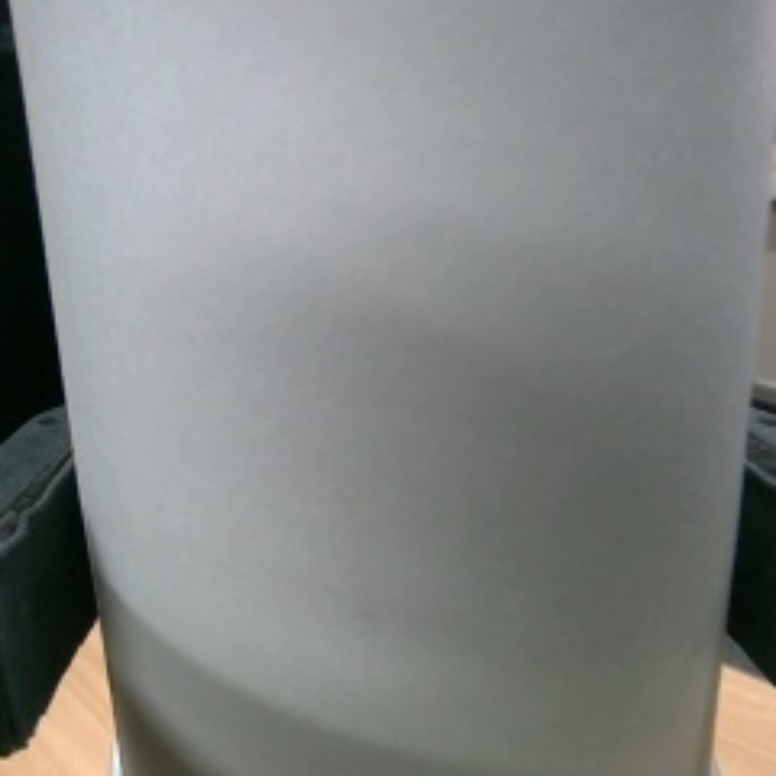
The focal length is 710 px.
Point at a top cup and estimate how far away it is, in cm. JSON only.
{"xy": [415, 373], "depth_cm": 5.4}
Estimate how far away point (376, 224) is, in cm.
5.1
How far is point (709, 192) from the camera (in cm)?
5.5
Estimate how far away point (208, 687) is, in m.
0.067
